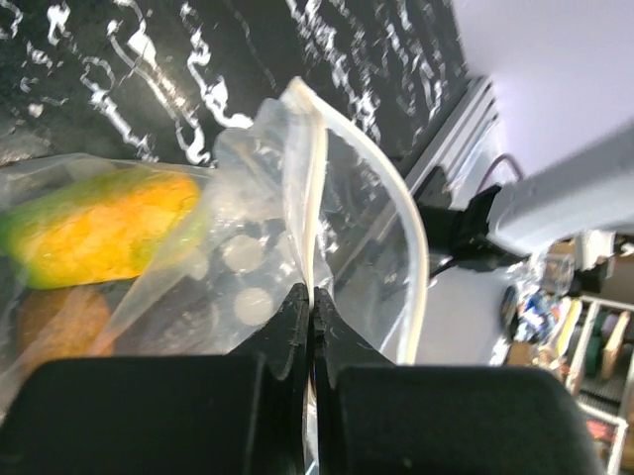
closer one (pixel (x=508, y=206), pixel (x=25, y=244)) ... pixel (x=25, y=244)
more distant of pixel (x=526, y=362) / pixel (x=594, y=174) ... pixel (x=526, y=362)
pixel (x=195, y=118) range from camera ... 29 cm
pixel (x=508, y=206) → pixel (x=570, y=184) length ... 7 cm
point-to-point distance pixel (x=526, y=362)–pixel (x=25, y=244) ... 346 cm
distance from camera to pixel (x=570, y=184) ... 29 cm
